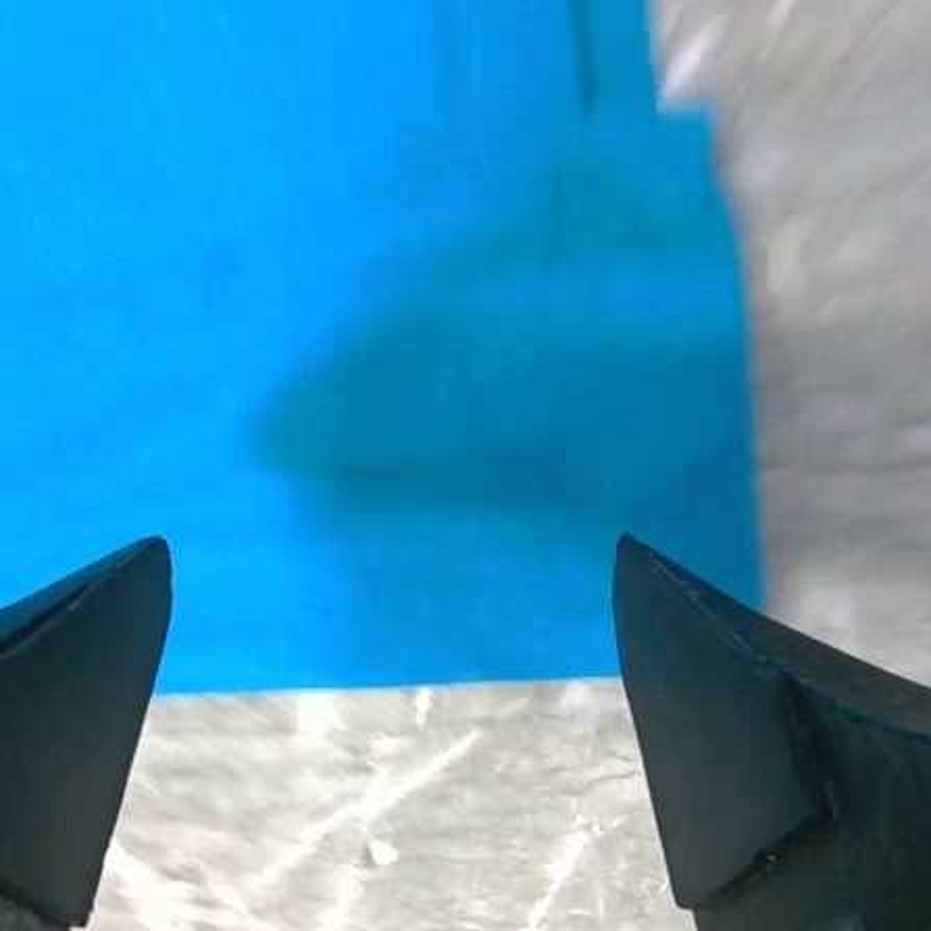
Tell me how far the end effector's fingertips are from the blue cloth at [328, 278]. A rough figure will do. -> 0.06 m
